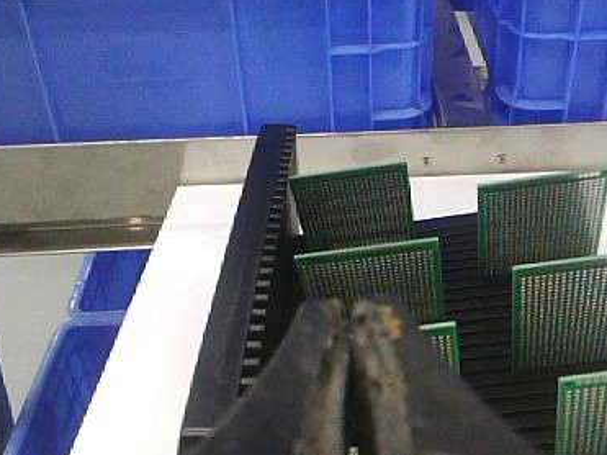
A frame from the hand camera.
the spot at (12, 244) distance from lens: 65.4 cm.
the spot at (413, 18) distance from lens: 54.1 cm.
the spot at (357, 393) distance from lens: 10.9 cm.
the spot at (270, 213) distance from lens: 36.3 cm.
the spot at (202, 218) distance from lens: 56.0 cm.
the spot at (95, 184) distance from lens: 61.5 cm.
